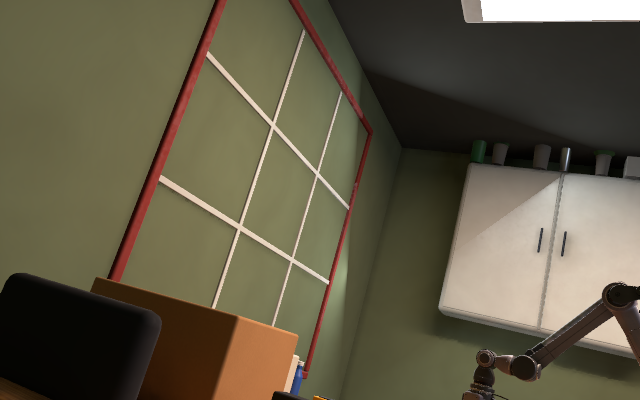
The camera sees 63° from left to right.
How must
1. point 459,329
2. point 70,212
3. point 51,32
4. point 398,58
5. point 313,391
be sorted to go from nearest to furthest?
point 51,32
point 70,212
point 398,58
point 313,391
point 459,329

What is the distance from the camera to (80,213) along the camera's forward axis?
1.531 meters

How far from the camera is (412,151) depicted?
4248mm

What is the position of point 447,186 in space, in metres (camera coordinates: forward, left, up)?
(4.034, -0.989, 0.105)

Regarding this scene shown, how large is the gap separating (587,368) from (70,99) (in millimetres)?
3286

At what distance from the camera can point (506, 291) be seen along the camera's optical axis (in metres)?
3.355

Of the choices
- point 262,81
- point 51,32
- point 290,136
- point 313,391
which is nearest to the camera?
point 51,32

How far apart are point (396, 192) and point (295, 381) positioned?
231.6 centimetres

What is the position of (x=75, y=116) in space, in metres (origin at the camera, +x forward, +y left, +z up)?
(1.471, 0.692, 0.236)

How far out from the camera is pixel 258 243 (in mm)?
2460

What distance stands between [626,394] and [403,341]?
1.398 metres

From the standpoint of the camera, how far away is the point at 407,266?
3.924 meters

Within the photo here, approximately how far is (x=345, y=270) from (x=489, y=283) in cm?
94.8

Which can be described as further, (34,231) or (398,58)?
(398,58)

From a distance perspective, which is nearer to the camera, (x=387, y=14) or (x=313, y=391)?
(x=387, y=14)

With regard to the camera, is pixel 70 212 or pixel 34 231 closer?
pixel 34 231

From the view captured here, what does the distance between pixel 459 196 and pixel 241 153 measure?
2241mm

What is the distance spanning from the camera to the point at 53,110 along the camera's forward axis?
1407 millimetres

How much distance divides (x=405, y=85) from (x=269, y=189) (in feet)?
4.475

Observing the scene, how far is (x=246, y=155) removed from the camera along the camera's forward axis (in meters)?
2.268

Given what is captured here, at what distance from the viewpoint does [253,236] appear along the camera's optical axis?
7.848 ft

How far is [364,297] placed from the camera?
3958mm

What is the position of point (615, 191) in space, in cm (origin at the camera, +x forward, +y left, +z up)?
(333.2, -189.3, 5.4)
